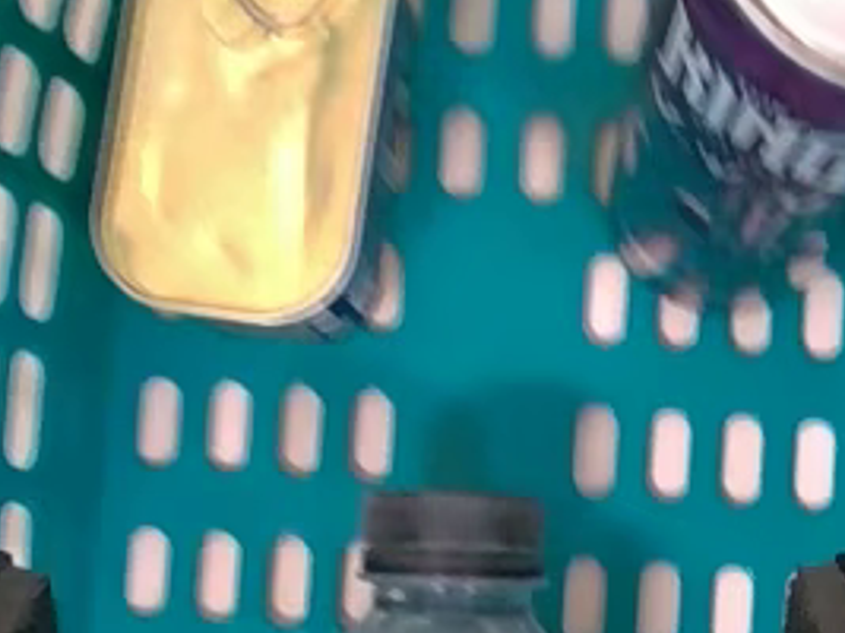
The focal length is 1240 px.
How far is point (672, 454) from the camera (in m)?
0.31
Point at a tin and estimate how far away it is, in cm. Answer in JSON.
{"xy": [257, 131], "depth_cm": 26.3}
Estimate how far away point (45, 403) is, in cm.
28.5
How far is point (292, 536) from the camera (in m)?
0.31
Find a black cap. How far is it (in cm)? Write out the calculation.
Position in the image: (419, 530)
Opposite edges: (365, 534), (539, 534)
Size in the image = 539 - 365 = 174 px
Real size ~ 3.6 cm
Distance = focal length * real size / size in the image = 1240 * 3.6 / 174 = 25.7 cm
